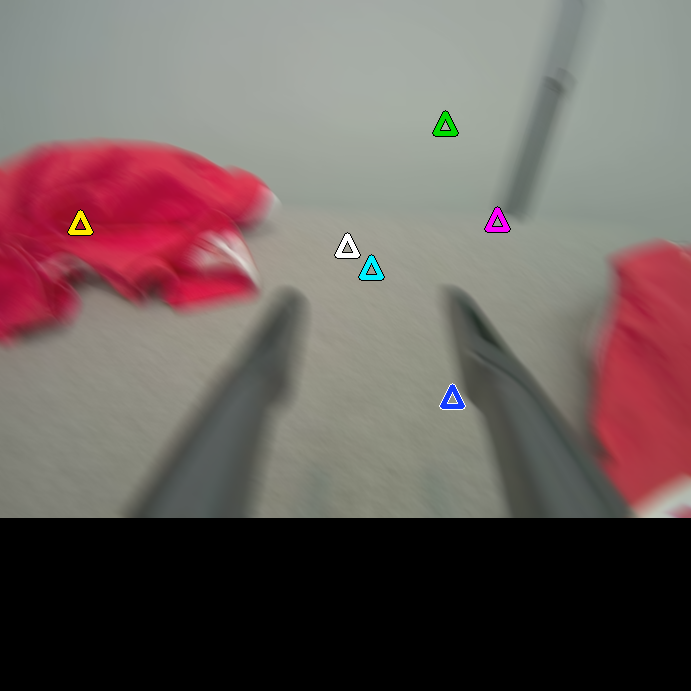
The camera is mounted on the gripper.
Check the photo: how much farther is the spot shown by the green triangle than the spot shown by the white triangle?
0.272 meters.
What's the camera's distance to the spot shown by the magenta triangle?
0.390 meters.
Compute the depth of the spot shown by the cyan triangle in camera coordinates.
0.280 meters.
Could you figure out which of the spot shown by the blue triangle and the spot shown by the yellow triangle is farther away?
The spot shown by the yellow triangle.
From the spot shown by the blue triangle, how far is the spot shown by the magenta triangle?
0.266 meters.
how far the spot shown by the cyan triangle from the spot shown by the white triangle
0.044 meters.
